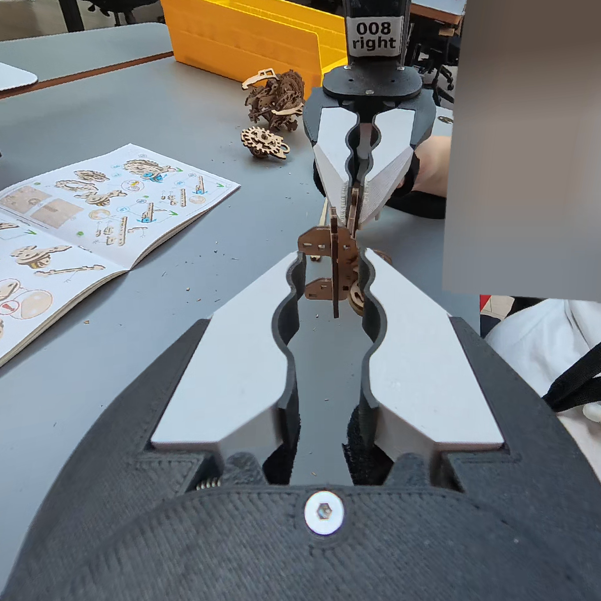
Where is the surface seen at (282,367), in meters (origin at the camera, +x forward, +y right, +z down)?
(0.081, -0.004, 0.016)

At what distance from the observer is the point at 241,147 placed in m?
0.415

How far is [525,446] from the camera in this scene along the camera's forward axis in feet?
0.197

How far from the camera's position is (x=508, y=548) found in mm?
45

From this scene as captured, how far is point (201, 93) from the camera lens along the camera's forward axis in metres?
0.517

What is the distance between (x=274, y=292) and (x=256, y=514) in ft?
0.212

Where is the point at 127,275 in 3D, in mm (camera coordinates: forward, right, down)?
(261, -126, -20)

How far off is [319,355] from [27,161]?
34.0cm

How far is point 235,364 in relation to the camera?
83mm

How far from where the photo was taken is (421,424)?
0.066 m

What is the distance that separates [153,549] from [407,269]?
0.282 metres

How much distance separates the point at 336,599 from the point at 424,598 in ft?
0.036

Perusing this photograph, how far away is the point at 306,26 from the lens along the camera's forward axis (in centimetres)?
61.8

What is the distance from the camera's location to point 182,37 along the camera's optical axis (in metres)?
0.558

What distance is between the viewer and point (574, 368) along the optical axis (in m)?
0.224

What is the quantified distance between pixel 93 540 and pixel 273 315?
5.7cm

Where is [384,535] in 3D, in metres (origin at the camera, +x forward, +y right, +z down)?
(0.049, 0.013, 0.034)

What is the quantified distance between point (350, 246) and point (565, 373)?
0.669 feet
